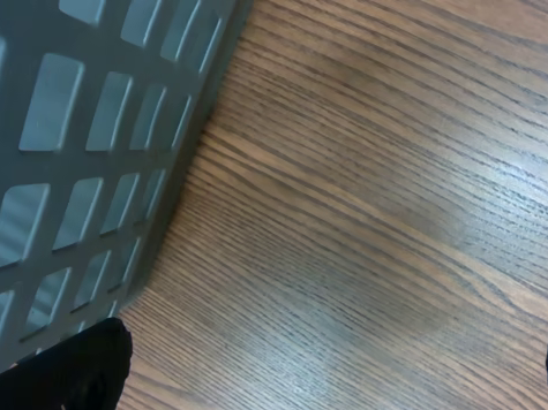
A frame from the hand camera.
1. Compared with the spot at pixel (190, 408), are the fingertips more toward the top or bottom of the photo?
The fingertips are closer to the top edge than the spot at pixel (190, 408).
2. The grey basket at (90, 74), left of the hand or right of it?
I'm going with left.
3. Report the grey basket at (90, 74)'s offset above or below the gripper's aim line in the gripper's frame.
Move 0.058 meters up.
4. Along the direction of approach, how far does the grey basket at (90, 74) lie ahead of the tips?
That'd be 0.057 meters.
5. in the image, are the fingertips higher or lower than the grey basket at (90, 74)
In the image, the fingertips appear lower than the grey basket at (90, 74).
